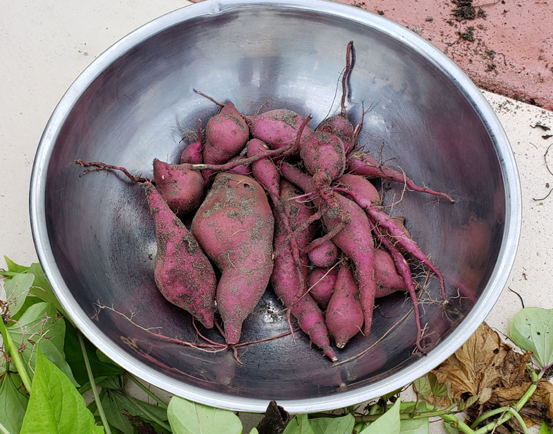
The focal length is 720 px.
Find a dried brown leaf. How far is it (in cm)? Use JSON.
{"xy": [482, 365], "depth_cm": 69.3}
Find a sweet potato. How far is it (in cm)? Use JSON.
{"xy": [290, 276], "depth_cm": 65.2}
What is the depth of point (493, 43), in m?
0.869
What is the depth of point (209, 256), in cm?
65.7
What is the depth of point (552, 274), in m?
0.761
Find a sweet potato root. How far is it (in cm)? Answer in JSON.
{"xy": [237, 245], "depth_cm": 63.7}
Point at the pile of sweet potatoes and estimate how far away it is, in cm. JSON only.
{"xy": [280, 224], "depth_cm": 66.4}
